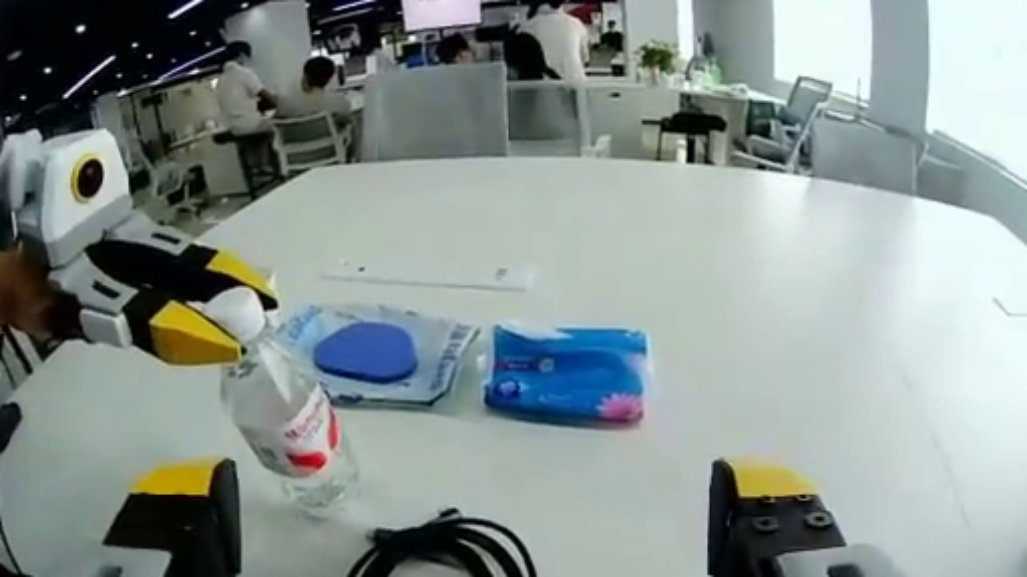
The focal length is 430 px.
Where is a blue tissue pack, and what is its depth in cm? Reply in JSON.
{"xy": [569, 374], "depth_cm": 34.2}
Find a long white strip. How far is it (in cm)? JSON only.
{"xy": [429, 274], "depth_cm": 56.6}
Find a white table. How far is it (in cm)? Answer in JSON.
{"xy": [831, 310], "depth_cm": 39.5}
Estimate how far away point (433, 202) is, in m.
0.81
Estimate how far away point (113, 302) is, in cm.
16.5
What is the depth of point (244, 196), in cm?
384.7
